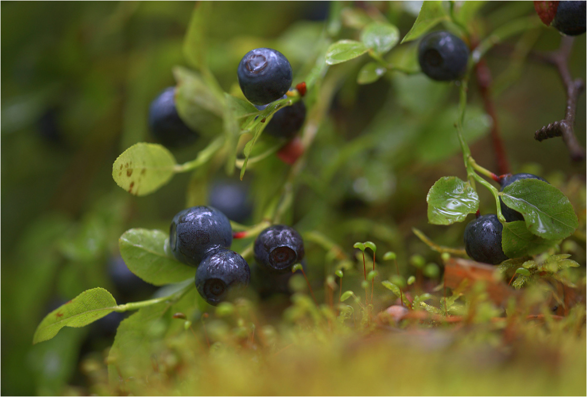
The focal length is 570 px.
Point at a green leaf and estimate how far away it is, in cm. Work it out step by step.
Location: (76, 313)
Edge pixels: (32, 336), (112, 295)
Apparent size = √((112 - 32)² + (336 - 295)²) = 90 px
Real size ≈ 1.2 cm
Distance = focal length × real size / apparent size = 570 × 1.2 / 90 = 7.6 cm
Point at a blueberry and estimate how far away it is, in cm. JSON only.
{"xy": [198, 234], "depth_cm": 7.6}
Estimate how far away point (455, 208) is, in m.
0.074
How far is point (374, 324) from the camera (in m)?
0.070
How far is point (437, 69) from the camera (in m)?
0.085
